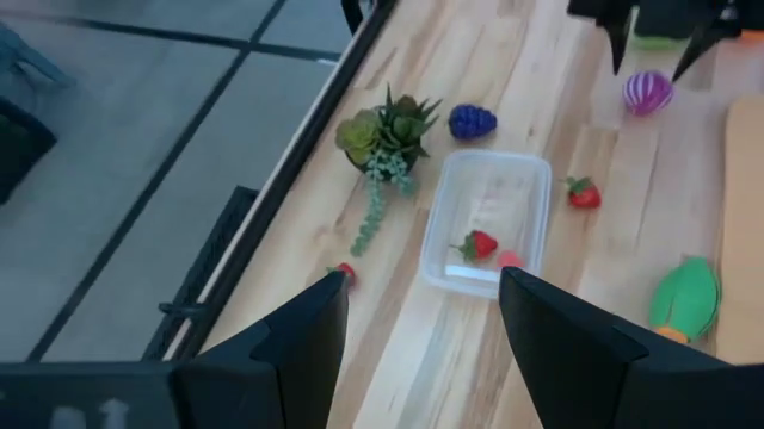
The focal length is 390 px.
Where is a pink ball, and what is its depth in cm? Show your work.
Pixel: (648, 88)
Edge pixels: (638, 73), (657, 110)
Span in pixels = sqrt((657 - 638)^2 + (110 - 73)^2) = 42 px
Real span: about 5.1 cm
Distance from the camera = focal length * real span / span in pixels = 390 * 5.1 / 42 = 47.4 cm
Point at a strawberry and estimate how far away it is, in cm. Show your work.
Pixel: (585, 198)
Edge pixels: (583, 178), (583, 207)
Span in pixels = 207 - 178 = 29 px
Real span: about 3.4 cm
Distance from the camera = focal length * real span / span in pixels = 390 * 3.4 / 29 = 45.7 cm
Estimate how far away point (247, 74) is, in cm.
201.1
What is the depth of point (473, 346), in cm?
41.9
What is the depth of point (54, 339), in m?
1.570
